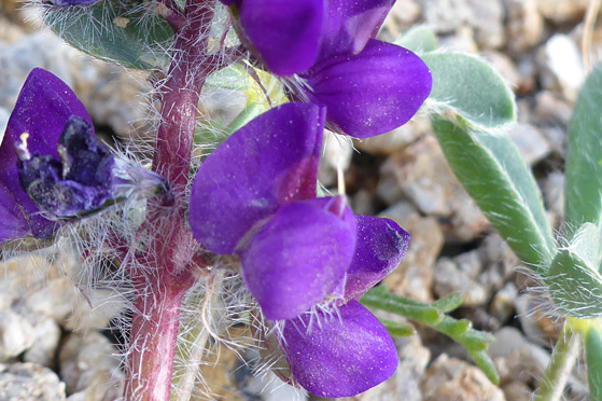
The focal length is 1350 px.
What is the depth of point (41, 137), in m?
0.082
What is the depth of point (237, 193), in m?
0.075
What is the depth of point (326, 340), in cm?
8.0
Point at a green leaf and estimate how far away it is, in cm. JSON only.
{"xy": [500, 189], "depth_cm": 9.6}
